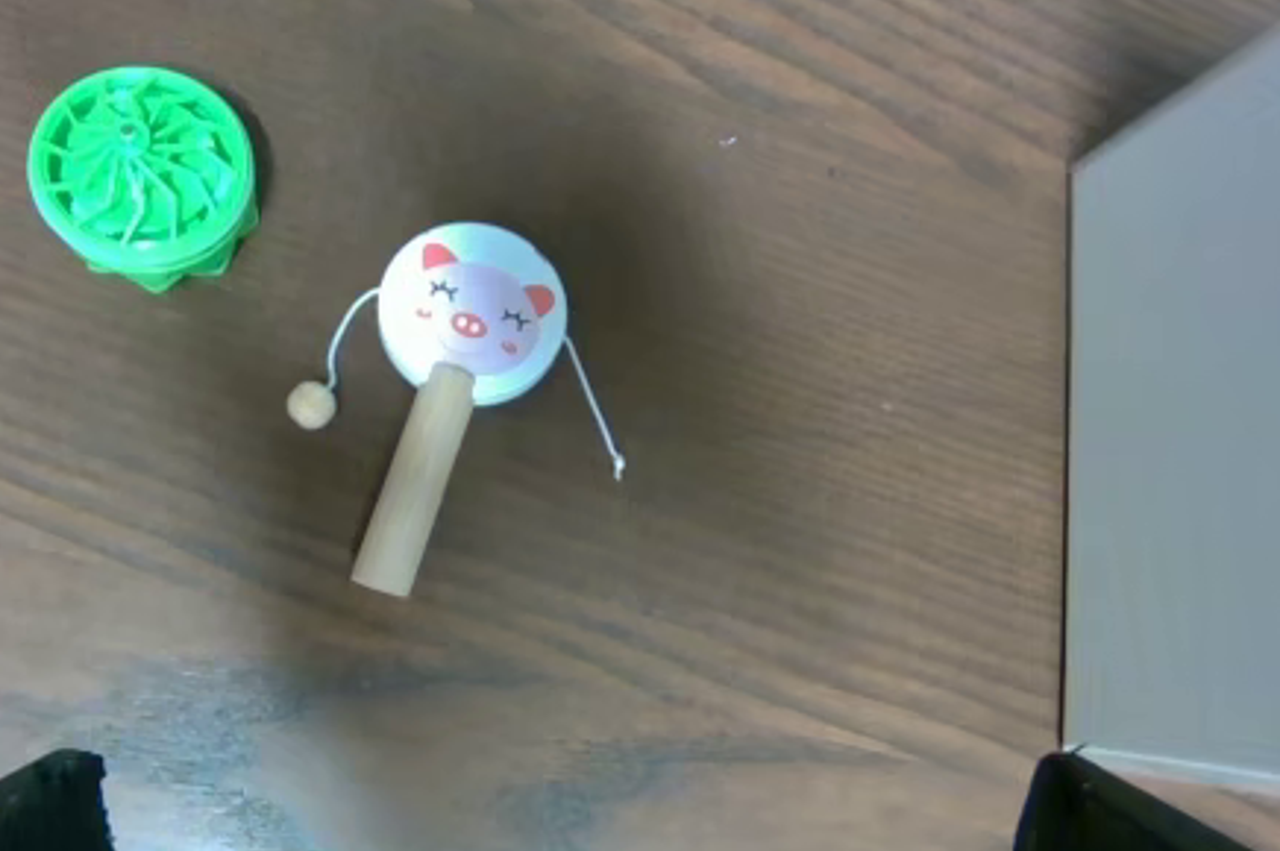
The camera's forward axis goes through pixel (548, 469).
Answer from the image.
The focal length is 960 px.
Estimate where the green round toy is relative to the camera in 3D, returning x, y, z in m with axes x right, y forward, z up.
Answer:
(-0.097, 0.226, 0.074)
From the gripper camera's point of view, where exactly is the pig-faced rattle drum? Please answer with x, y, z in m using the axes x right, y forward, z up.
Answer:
(-0.020, 0.251, 0.042)
